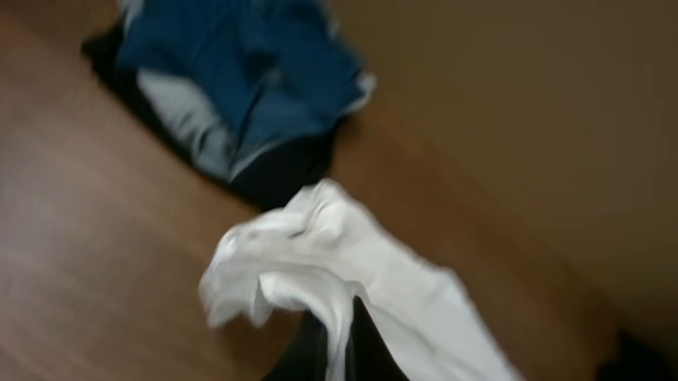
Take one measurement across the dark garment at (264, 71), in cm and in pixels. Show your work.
Real size ≈ 22.8 cm
Edge pixels: (164, 71), (359, 71)
Size in pixels = 359 − 164 = 195 px
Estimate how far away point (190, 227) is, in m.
0.374
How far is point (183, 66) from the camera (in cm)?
35.7
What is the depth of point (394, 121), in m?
0.599
